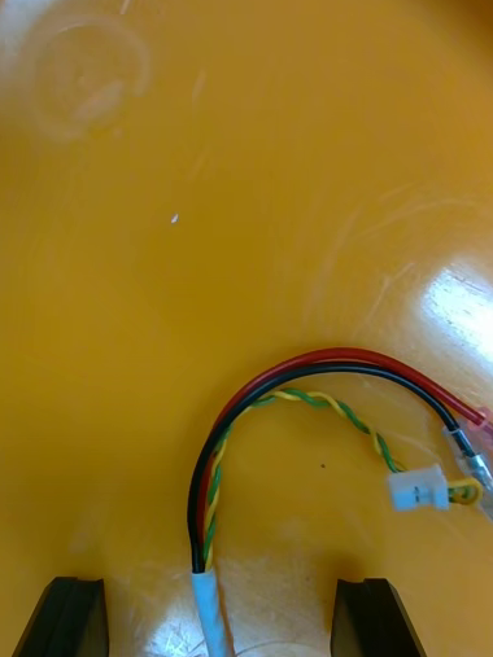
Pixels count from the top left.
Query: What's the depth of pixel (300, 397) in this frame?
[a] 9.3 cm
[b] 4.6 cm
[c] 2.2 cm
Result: [a] 9.3 cm
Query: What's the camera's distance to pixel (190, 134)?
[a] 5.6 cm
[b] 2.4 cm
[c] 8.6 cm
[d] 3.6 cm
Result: [c] 8.6 cm
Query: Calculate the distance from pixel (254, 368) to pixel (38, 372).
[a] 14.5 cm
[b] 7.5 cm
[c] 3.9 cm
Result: [c] 3.9 cm
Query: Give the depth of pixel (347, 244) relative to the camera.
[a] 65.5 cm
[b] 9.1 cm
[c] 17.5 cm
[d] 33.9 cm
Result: [b] 9.1 cm
